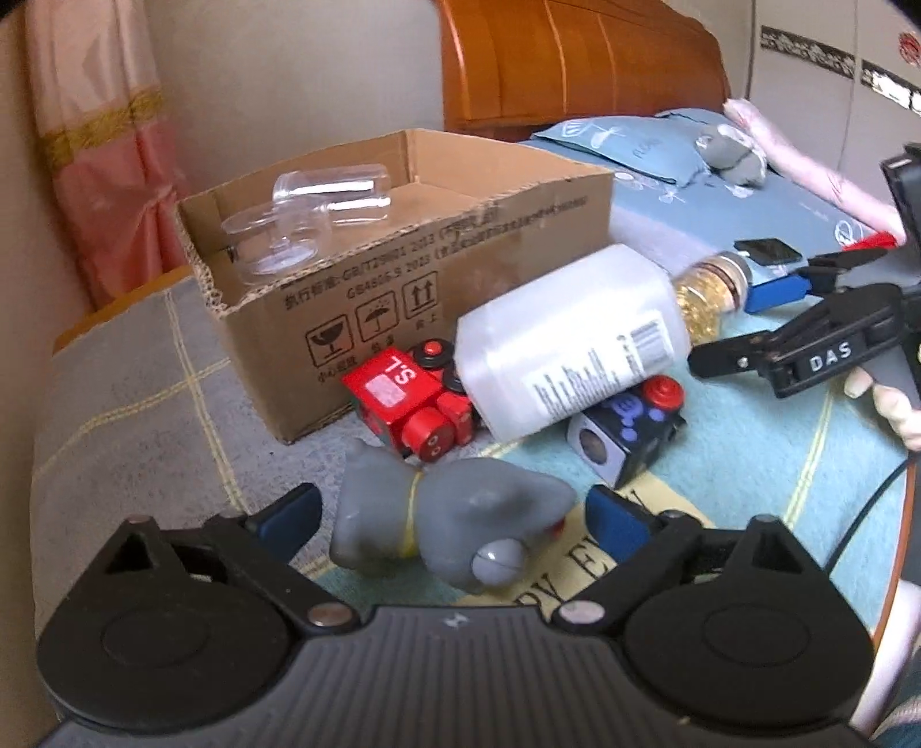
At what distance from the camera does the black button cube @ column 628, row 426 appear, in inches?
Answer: It's 6.2 inches away.
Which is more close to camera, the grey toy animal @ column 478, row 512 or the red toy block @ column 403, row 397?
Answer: the grey toy animal
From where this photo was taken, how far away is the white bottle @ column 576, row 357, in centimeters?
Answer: Somewhere near 14.2 centimeters.
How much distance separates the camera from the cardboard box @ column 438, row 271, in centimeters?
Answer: Its depth is about 19.2 centimeters.
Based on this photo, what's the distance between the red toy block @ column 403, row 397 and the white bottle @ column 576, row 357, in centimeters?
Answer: Around 7.0 centimeters.
